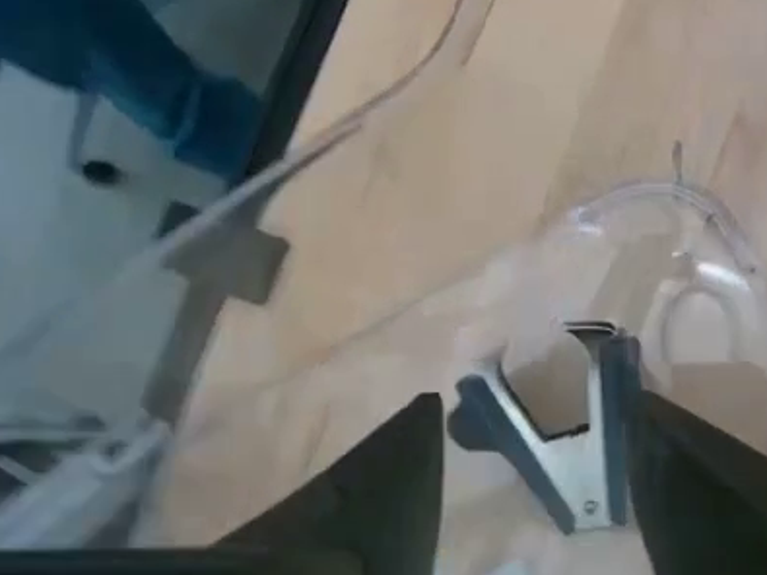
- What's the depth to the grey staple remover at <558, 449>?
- 167 mm
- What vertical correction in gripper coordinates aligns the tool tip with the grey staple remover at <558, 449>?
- down 37 mm
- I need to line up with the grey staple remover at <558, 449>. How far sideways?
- right 10 mm
